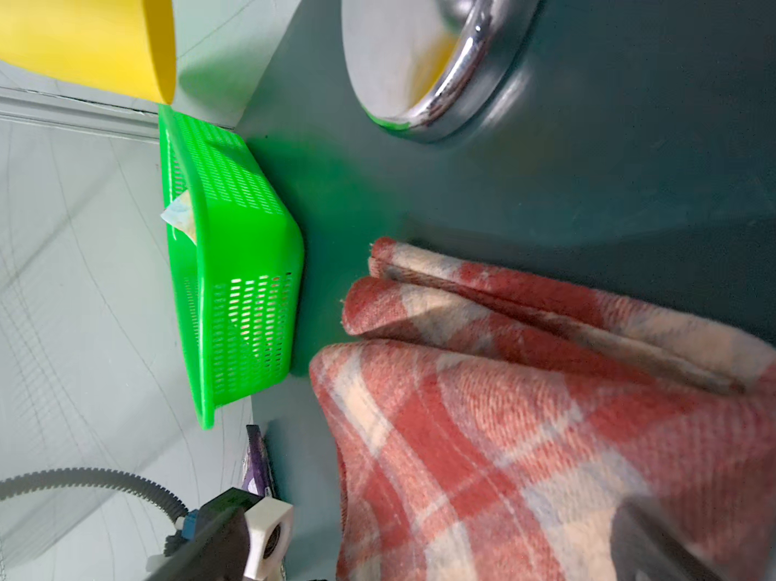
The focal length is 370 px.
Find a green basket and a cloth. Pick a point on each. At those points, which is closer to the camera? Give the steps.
Green basket: at (236, 276), depth ≈ 33.3 cm
Cloth: at (525, 397), depth ≈ 11.2 cm
Depths: 11.2 < 33.3
Answer: cloth
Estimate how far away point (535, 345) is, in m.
0.13
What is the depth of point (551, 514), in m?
0.11
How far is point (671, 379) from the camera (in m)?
0.11
